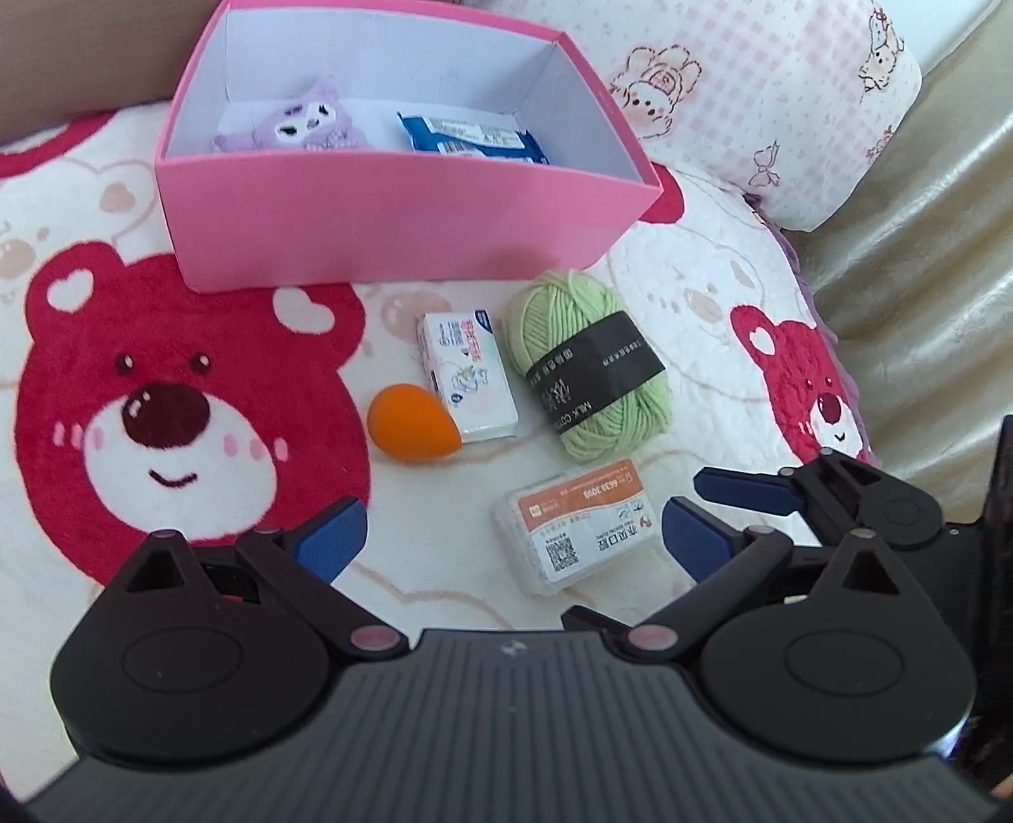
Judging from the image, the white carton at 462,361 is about 80 millimeters long.
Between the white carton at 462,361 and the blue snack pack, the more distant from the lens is the blue snack pack.
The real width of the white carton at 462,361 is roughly 45 millimeters.
